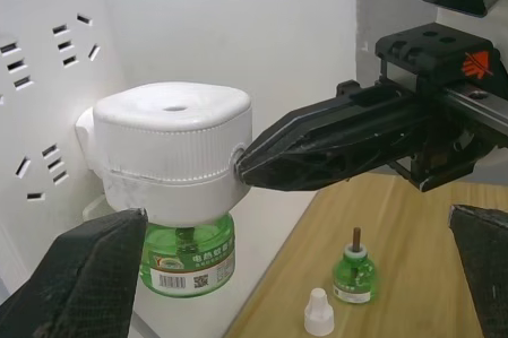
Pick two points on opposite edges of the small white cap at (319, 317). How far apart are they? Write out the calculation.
Physical size ≈ 4.1 cm
Opposite edges: (319, 288), (319, 336)
Apparent size = 336 - 288 = 48 px
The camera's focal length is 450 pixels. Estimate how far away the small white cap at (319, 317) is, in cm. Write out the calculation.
Distance from the camera = focal length × physical size / apparent size = 450 × 4.1 / 48 = 38.4 cm
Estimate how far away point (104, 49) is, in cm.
20.6
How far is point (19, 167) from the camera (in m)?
0.18
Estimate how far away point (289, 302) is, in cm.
42.6
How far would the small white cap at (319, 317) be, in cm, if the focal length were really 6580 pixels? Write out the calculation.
Distance from the camera = focal length × physical size / apparent size = 6580 × 4.1 / 48 = 562.0 cm
